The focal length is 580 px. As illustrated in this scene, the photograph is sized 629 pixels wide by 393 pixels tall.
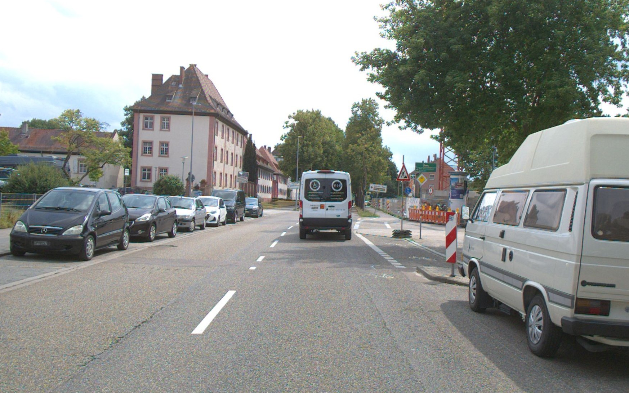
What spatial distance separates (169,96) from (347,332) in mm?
77289

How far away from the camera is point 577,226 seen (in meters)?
5.58

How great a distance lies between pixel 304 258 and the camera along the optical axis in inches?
587

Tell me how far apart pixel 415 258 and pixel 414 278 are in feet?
15.2

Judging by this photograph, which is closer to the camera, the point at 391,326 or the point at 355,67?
the point at 391,326

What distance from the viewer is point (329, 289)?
1004cm

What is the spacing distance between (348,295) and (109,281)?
430 centimetres

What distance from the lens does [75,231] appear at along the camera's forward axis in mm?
13180

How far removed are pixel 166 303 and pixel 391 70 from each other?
43.6 feet

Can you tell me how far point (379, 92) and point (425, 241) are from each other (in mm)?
7160

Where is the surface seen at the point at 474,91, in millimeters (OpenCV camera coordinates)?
(5349, -3353, 19288)

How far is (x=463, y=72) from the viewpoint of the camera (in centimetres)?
1809

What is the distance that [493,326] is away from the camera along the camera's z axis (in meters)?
7.42

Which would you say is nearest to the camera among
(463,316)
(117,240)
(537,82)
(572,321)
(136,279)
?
(572,321)

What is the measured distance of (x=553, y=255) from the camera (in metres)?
5.93

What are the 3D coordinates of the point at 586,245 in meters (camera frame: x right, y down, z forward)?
(2.54, 0.44, 5.37)

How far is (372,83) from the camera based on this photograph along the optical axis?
20.1m

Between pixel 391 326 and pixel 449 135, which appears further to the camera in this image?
pixel 449 135

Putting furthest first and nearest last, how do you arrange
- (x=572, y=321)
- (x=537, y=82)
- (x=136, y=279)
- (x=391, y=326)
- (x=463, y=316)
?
(x=537, y=82), (x=136, y=279), (x=463, y=316), (x=391, y=326), (x=572, y=321)

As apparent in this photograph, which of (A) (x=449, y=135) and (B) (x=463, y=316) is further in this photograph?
(A) (x=449, y=135)

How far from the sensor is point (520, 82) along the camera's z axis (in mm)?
18468

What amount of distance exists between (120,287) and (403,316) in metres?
4.81

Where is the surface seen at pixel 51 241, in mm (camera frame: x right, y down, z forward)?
(-5759, 942, 12900)
